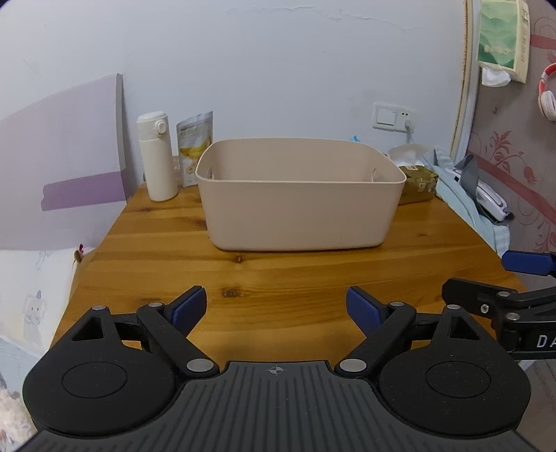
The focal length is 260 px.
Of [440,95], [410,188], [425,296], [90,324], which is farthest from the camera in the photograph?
[440,95]

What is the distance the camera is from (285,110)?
727 mm

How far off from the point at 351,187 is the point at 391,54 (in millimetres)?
678

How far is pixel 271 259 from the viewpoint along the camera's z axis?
0.370 m

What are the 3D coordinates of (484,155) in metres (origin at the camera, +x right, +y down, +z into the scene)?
(0.777, -0.270, 0.709)

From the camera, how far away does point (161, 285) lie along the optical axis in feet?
1.048

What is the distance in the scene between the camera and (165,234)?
1.364 ft

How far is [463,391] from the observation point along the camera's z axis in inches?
1.63

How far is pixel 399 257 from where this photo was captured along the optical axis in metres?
0.377

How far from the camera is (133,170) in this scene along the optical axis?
2.448 ft

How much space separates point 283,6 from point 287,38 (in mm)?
108

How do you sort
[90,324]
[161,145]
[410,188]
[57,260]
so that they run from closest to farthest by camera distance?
[90,324] < [161,145] < [410,188] < [57,260]

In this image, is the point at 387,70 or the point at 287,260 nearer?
the point at 287,260

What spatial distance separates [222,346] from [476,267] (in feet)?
1.375

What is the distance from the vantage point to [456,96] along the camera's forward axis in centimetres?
73.4

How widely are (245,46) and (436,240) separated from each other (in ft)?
2.245

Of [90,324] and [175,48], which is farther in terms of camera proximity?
[175,48]

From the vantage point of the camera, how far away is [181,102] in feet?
2.185

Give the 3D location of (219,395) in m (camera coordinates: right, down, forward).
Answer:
(-0.013, 0.039, 0.050)

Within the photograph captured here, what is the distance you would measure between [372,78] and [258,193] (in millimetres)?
668

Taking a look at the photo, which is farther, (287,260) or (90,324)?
(287,260)

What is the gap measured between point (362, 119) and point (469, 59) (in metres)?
0.563

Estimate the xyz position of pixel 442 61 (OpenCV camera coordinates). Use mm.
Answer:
(606, -608, 654)
